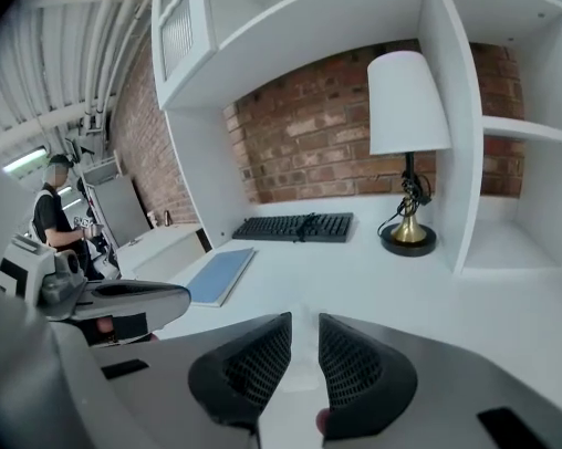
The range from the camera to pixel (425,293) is 19.5 centimetres.
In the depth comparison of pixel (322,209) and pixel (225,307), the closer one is pixel (225,307).
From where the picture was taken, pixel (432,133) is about 17.9 centimetres away.
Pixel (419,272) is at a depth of 23.6 centimetres.
